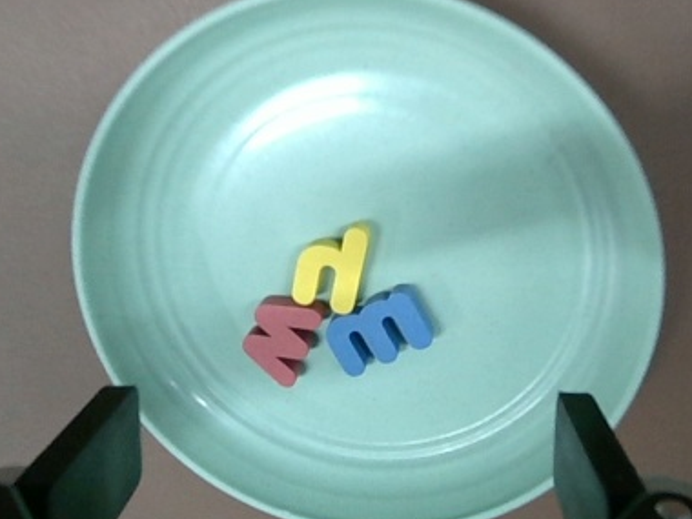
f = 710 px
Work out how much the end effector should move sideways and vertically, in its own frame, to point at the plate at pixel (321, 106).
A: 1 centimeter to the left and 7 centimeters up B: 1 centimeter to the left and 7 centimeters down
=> A
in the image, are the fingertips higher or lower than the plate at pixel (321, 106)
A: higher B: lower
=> B
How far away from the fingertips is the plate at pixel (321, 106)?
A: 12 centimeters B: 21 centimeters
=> A
